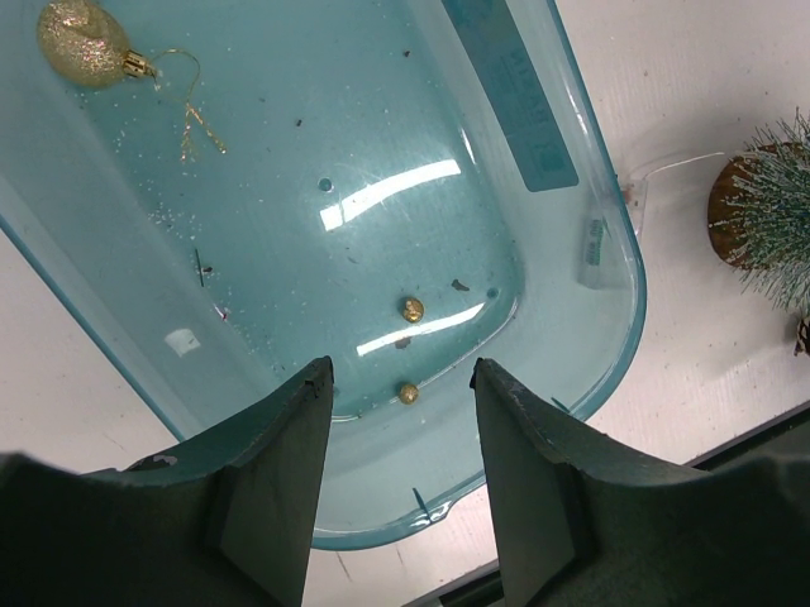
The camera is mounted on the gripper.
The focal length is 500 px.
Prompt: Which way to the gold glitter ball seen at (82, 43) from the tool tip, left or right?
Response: left

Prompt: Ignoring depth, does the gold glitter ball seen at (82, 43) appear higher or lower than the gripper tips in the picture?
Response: higher

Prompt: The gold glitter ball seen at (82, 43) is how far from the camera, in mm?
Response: 229

